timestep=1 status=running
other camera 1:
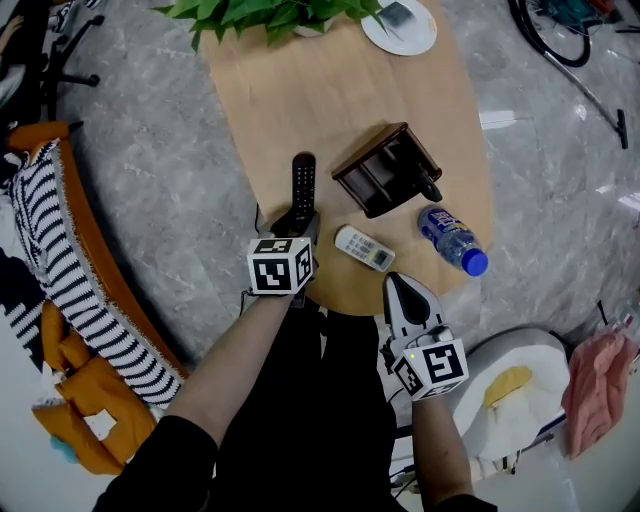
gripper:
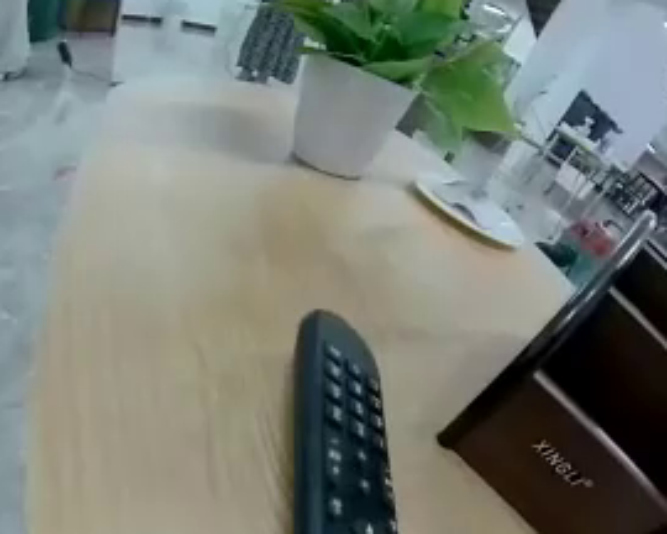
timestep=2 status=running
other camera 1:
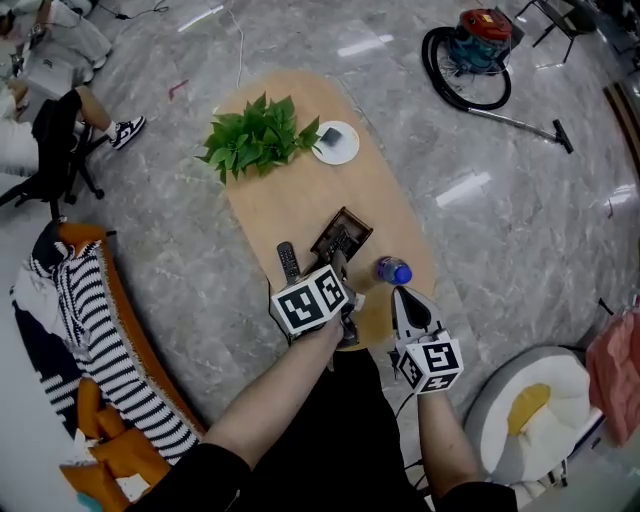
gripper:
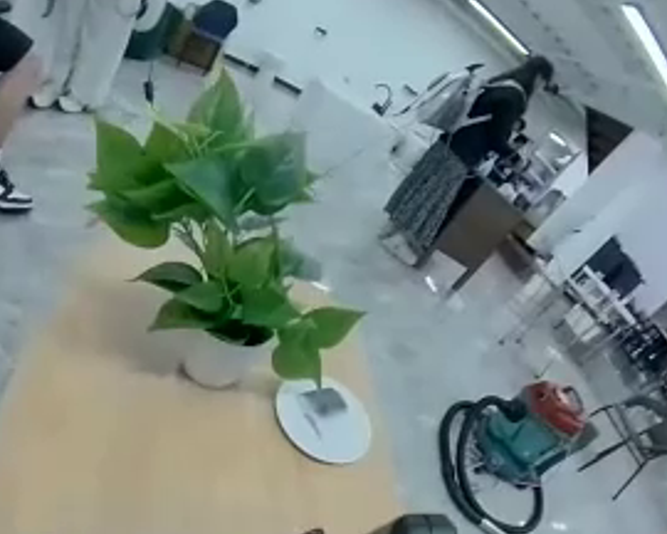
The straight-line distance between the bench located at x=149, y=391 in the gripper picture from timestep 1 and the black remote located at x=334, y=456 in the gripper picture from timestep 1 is 0.08 metres.
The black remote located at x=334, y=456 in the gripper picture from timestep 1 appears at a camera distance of 0.11 metres.
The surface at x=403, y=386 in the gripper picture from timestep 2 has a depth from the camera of 1.50 metres.
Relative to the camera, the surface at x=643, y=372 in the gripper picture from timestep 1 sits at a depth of 0.13 metres.
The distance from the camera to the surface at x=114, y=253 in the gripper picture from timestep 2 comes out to 0.56 metres.
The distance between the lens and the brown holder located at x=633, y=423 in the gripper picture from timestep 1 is 0.13 metres.
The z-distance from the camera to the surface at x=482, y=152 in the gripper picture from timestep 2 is 2.33 metres.
